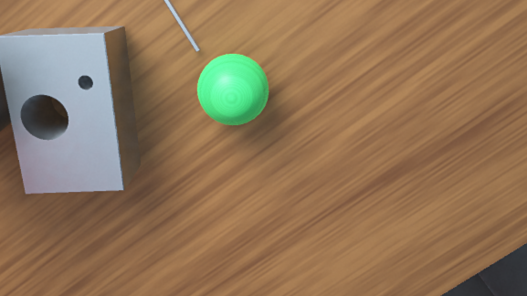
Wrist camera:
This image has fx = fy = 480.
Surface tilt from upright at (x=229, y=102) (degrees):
82
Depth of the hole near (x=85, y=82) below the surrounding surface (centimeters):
1.4
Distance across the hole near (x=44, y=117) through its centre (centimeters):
2.5
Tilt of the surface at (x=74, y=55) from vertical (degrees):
90
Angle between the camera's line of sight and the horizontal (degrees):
70
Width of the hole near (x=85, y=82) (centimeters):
0.8
